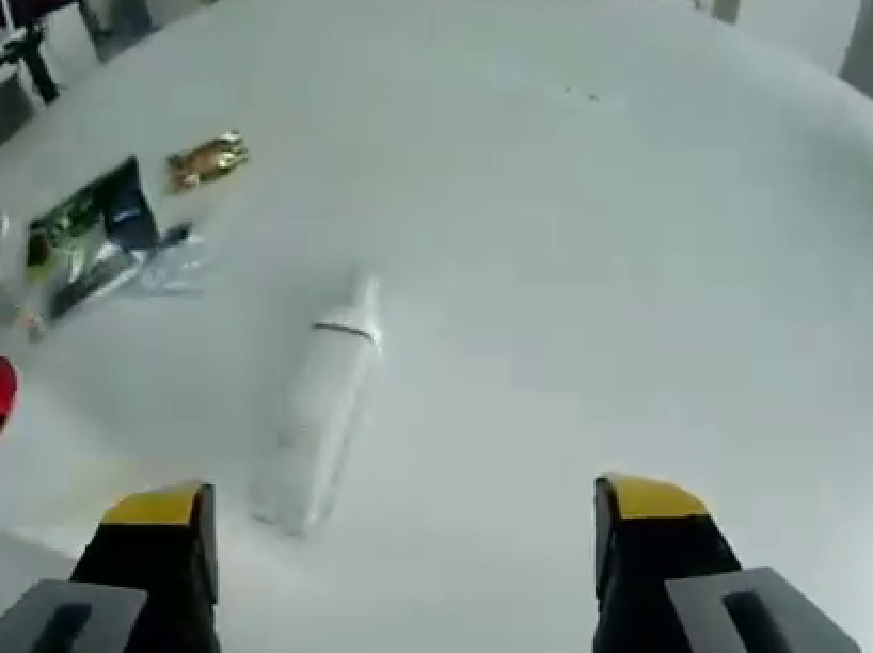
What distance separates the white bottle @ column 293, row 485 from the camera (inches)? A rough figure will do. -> 6 inches
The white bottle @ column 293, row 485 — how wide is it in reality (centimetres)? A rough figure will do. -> 3 centimetres
